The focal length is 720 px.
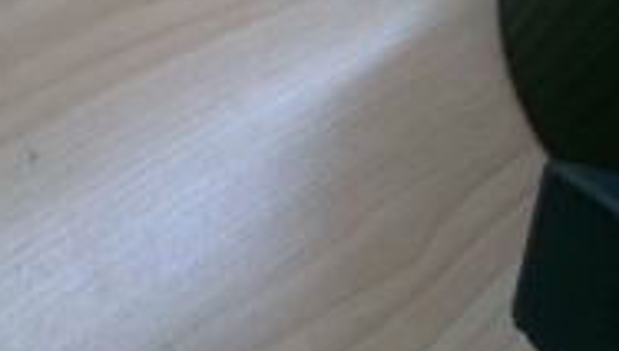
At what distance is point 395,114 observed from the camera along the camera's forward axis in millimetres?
233

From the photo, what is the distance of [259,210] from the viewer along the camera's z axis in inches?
8.24

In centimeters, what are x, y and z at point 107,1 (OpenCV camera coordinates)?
(-6.5, -5.6, 22.5)

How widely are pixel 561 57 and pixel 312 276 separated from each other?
9.5 centimetres

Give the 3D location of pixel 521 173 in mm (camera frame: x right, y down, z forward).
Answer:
(62, 0, 235)

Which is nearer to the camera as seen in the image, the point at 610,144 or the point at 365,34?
the point at 610,144

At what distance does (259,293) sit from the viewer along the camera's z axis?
20.0cm

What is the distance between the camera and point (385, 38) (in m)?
0.24

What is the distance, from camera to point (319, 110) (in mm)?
227

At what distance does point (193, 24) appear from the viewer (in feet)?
0.75

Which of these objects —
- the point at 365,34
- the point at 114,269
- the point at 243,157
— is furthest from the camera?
the point at 365,34

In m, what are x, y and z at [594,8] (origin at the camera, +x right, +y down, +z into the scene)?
(0.072, -0.043, 0.210)

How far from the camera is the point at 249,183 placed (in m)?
0.21

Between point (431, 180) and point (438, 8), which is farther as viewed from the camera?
point (438, 8)

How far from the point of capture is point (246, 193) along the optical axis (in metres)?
0.21

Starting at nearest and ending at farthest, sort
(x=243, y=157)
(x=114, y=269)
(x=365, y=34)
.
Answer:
(x=114, y=269), (x=243, y=157), (x=365, y=34)

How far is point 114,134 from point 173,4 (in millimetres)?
50

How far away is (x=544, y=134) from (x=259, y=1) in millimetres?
97

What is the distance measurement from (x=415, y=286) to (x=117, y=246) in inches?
3.34

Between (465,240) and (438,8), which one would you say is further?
(438,8)

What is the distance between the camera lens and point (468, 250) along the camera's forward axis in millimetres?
221

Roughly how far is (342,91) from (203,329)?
88mm
